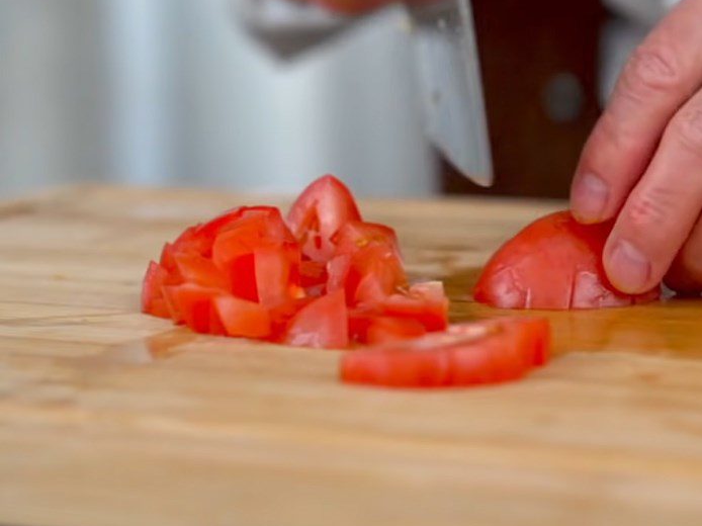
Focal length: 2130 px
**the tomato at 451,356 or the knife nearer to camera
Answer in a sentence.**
Weighing the tomato at 451,356 against the knife for camera distance, the nearer is the tomato.

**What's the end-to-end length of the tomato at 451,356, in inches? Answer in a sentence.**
The true length of the tomato at 451,356, not its pixel size, is 2.4 inches.

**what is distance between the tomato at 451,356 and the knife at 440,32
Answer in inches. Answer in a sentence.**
The real-world distance between the tomato at 451,356 and the knife at 440,32 is approximately 11.5 inches.

